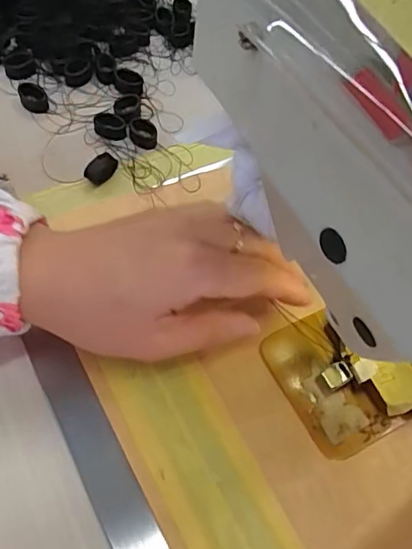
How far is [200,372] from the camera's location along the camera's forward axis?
0.856 ft

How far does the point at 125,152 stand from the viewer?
1.065 ft

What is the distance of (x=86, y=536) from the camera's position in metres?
0.23

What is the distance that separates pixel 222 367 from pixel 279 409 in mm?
36

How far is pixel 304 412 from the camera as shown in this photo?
261 millimetres

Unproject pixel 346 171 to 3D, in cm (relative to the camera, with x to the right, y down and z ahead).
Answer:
(3.5, -2.6, 12.8)

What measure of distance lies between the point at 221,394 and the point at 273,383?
29mm

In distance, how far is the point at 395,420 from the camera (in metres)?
0.26

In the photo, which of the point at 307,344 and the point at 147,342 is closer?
the point at 147,342

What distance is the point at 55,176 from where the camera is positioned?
1.024ft

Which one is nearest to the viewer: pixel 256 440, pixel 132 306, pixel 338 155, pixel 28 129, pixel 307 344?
pixel 338 155

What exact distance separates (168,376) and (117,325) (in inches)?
2.01

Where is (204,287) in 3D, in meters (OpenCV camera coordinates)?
(-0.001, 0.006, 0.218)

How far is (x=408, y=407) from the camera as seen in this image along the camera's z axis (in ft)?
0.84

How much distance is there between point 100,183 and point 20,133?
0.06m

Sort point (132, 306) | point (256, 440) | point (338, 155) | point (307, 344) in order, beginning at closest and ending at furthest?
point (338, 155)
point (132, 306)
point (256, 440)
point (307, 344)

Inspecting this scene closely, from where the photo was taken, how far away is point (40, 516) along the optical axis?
22.7 centimetres

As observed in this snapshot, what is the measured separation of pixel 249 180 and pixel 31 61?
0.22 meters

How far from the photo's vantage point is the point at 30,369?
26.0cm

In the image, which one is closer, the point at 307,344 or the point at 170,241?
the point at 170,241

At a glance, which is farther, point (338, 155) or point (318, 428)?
point (318, 428)

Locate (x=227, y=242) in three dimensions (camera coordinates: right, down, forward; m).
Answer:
(0.010, -0.015, 0.232)

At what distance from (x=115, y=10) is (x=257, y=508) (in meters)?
0.36
